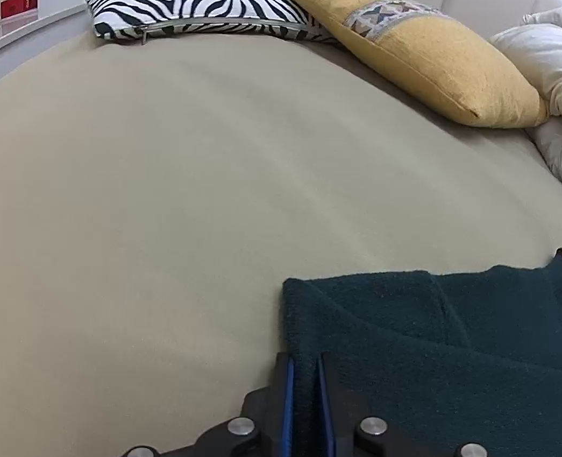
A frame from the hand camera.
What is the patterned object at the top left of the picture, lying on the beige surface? A black-and-white striped pillow
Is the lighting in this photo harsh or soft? Soft and fairly even
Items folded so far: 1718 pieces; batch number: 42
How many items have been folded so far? So far, 1718 pieces have been folded.
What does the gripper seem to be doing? Gripping or folding a dark green cloth
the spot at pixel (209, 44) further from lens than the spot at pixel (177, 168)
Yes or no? yes
